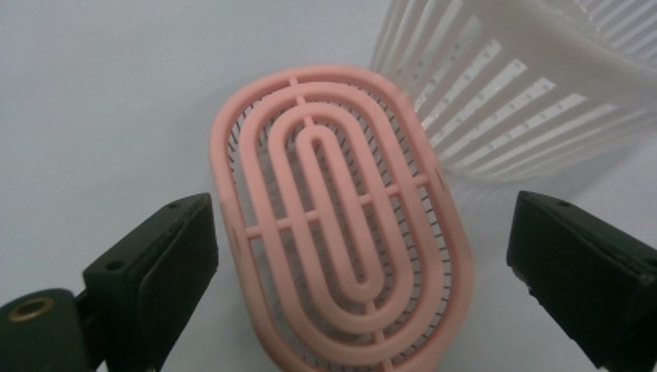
Please estimate how far the spot at (417, 272) lies from the spot at (611, 56). (in mm) Answer in JSON.
=> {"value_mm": 76}
Please estimate how far the spot at (547, 326) lies from the spot at (547, 281). (in mm) Answer in JSON.
=> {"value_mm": 84}
Please estimate how far the spot at (448, 115) lies from the spot at (422, 152). (in mm) Answer in JSON.
=> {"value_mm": 15}
Which has the lower depth value, the spot at (547, 281) or the spot at (625, 155)? Answer in JSON.
=> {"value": "spot at (547, 281)"}
